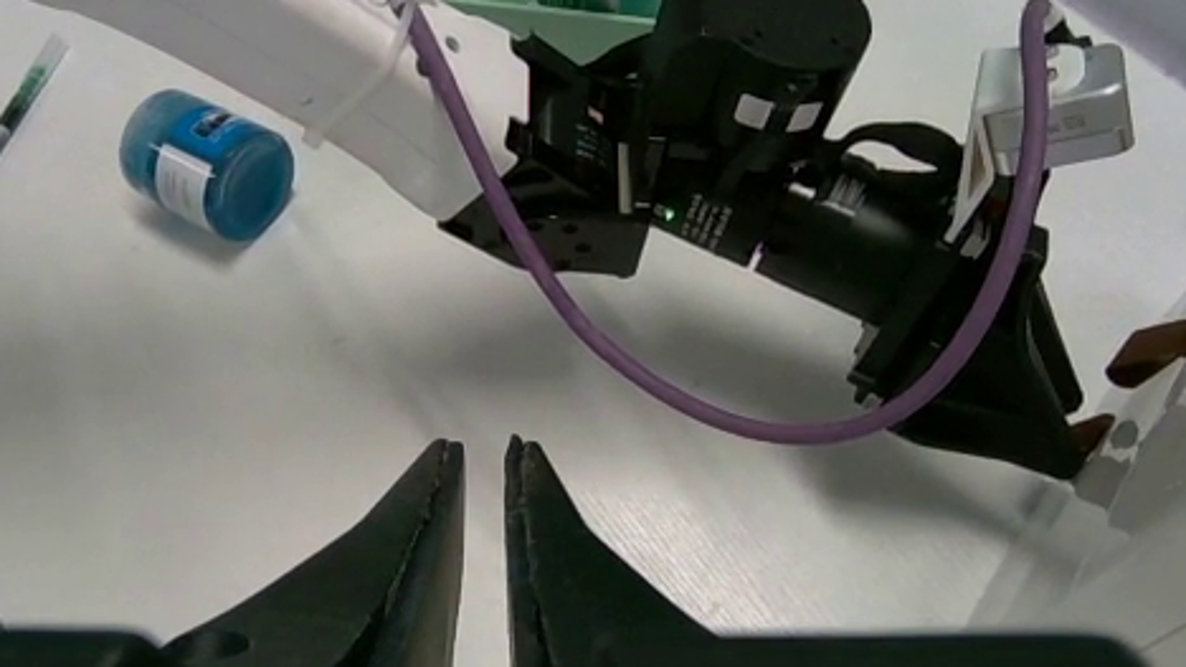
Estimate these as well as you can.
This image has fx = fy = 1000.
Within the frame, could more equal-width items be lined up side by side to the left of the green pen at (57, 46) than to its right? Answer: No
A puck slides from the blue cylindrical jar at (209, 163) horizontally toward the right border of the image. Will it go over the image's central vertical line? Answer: Yes
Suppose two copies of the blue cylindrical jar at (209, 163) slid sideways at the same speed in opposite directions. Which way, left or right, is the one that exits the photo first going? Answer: Left
